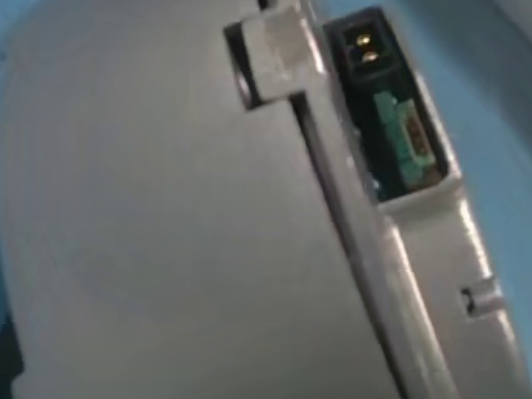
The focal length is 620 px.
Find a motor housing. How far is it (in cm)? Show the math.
Location: (212, 321)
Opposite edges: (22, 357), (470, 202)
Size in pixels = √((470 - 22)² + (357 - 202)²) = 474 px
True size ≈ 4.9 cm
Depth = focal length × true size / size in pixels = 620 × 4.9 / 474 = 6.4 cm
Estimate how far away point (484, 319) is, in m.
0.065
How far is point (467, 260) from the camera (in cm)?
6.6
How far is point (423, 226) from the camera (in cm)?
6.6
